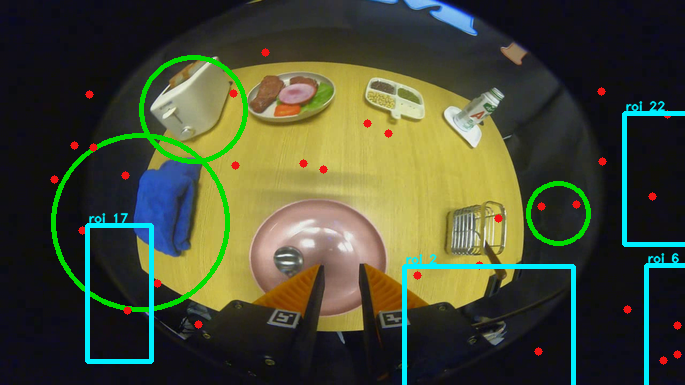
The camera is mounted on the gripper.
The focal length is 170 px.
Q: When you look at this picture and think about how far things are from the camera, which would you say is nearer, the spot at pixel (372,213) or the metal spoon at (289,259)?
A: The metal spoon at (289,259).
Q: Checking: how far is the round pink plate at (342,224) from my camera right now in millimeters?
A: 256 mm.
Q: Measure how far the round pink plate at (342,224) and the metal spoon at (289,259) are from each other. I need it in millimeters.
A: 103 mm.
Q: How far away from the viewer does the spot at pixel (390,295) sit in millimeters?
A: 91 mm.
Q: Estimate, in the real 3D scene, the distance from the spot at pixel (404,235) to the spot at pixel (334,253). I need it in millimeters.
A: 124 mm.
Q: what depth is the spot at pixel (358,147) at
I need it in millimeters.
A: 314 mm.
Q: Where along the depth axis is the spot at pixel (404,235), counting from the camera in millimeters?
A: 278 mm.
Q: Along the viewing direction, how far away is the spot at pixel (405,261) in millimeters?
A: 265 mm.
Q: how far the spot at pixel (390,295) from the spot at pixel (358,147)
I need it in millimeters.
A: 285 mm.
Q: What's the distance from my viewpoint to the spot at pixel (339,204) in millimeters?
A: 250 mm.
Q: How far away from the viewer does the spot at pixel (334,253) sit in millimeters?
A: 248 mm.
